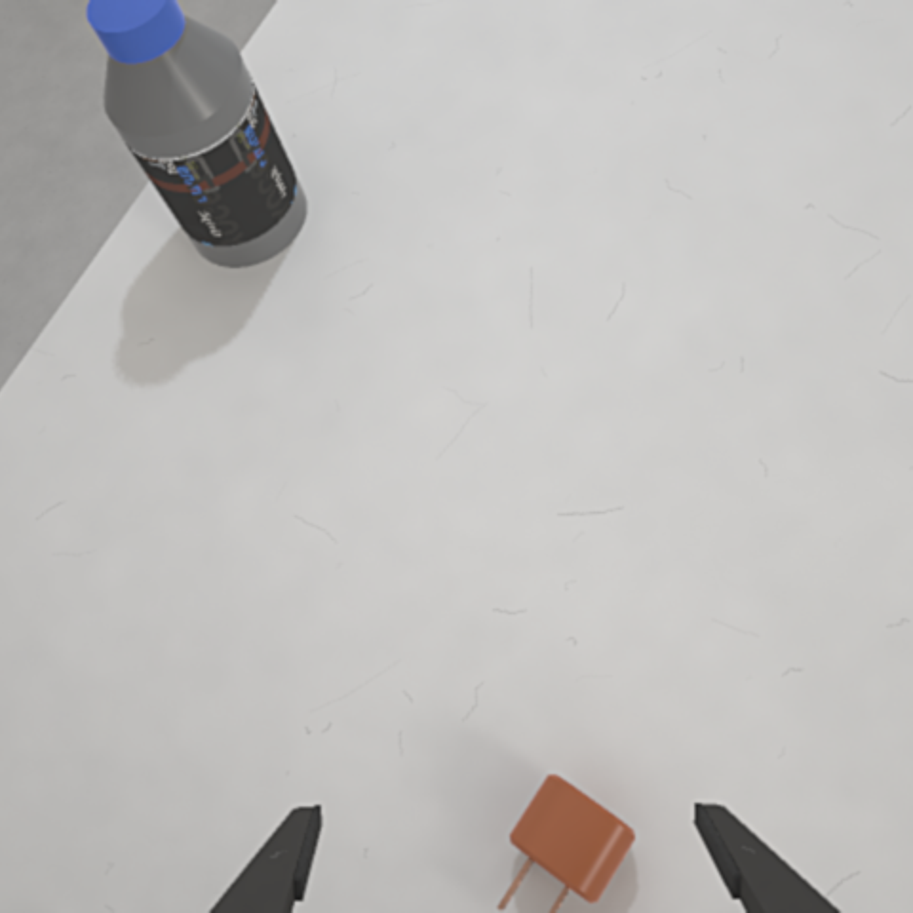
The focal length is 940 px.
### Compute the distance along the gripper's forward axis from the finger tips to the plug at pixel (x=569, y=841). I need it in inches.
3.7 inches

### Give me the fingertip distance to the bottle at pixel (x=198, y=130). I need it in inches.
10.7 inches

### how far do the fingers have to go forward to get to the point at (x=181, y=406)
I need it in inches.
8.9 inches

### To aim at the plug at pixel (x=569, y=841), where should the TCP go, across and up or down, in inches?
Right by 1.0 inches, then down by 2.3 inches

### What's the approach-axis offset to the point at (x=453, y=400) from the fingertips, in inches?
8.1 inches

